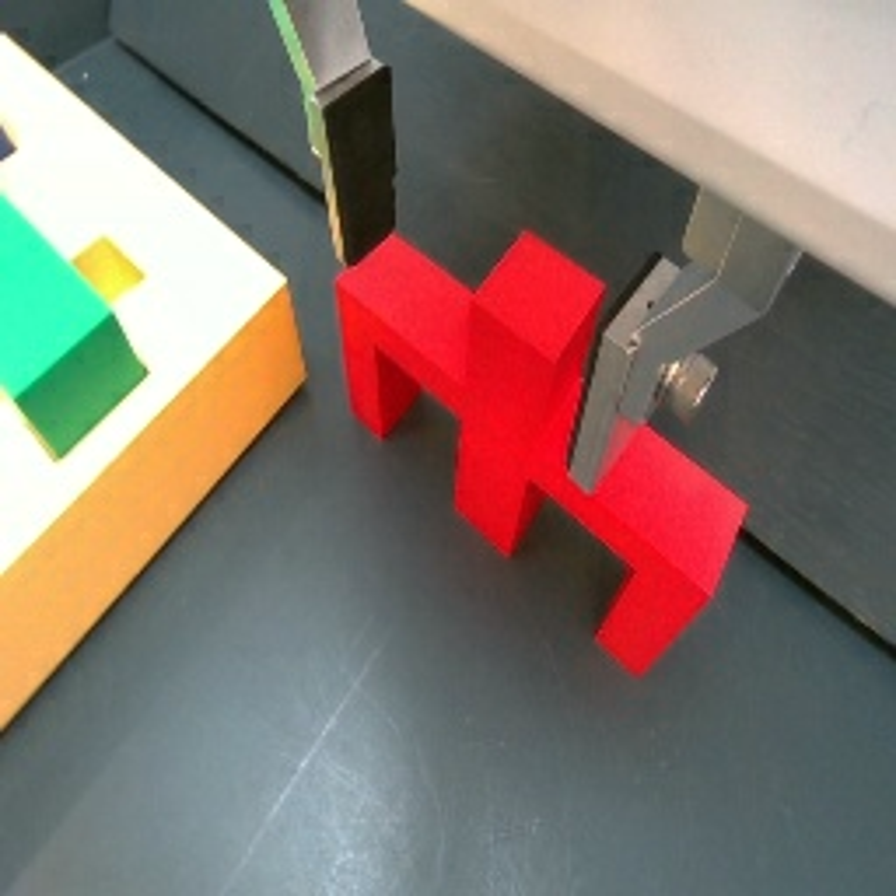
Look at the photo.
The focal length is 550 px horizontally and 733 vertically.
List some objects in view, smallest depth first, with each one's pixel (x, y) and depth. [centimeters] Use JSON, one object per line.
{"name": "red plastic block", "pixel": [505, 358], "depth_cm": 16.7}
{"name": "green block", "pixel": [68, 358], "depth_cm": 17.8}
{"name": "yellow box", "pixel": [211, 323], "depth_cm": 21.7}

